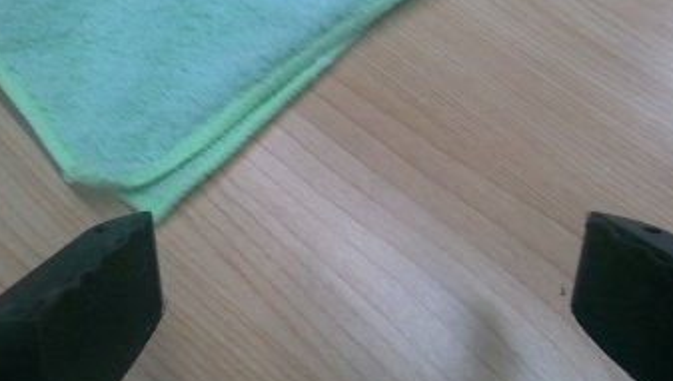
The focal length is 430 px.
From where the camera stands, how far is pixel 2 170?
0.147 metres

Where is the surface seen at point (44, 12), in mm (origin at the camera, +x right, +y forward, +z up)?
(-110, 161, 67)

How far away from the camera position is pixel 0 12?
159mm

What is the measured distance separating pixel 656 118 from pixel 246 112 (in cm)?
14.6

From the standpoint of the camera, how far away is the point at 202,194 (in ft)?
0.468

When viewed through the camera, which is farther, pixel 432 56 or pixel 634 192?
pixel 432 56

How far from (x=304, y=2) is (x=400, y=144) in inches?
2.72

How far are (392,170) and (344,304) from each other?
0.158ft

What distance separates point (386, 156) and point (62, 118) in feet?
0.365

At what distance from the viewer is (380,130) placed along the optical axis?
0.155 metres

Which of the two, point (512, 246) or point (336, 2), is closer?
point (512, 246)

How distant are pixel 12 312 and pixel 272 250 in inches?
3.25

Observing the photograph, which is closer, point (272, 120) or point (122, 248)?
point (122, 248)

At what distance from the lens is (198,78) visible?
0.154 meters

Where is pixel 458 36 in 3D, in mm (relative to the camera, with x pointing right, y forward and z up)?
(49, 176, 62)

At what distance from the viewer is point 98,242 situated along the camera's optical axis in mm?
71

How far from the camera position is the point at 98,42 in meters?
0.161

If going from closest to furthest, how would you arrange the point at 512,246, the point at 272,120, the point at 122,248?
the point at 122,248 → the point at 512,246 → the point at 272,120

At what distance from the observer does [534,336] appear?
4.82 inches

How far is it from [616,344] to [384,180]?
3.22 inches

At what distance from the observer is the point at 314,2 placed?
0.170 meters

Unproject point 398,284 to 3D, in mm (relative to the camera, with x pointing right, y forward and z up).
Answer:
(18, 129, -28)

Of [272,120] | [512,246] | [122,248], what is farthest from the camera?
[272,120]
